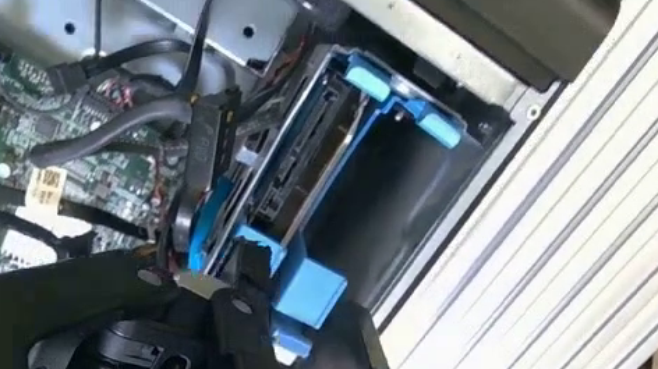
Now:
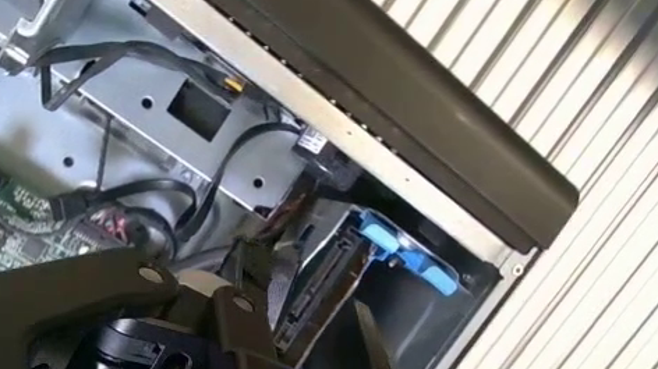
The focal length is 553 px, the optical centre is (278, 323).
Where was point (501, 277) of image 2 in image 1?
[512, 122]
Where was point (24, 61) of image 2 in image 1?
out of view
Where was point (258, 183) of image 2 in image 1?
[249, 31]
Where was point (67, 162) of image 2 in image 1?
[69, 28]
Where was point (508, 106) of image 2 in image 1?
out of view
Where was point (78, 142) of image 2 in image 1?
[76, 5]
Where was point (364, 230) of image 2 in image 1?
[348, 75]
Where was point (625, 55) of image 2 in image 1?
out of view
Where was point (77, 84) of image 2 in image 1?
out of view
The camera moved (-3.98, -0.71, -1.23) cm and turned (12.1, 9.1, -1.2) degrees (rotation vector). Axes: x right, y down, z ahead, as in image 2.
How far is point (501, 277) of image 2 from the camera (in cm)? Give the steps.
In image 1: (512, 122)
Lens distortion: small
With the camera's turn undone = (512, 122) rotated by (-12.1, -9.1, 1.2) degrees = (408, 257)
Disparity in x = 408 - 501 = -93 px
Pixels from centre = 408 - 278 = 130 px
Depth = (focal length * move right - pixels from centre * move ahead) / disparity = (553 * (-3.98) - 130 * (-1.23)) / (-93) = (-2200.94 - (-159.9)) / (-93) = -2041.04 / (-93) = 21.9 cm
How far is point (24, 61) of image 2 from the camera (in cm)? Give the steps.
In image 1: out of view, so can't triangulate
Estimated depth ~ 18.2 cm
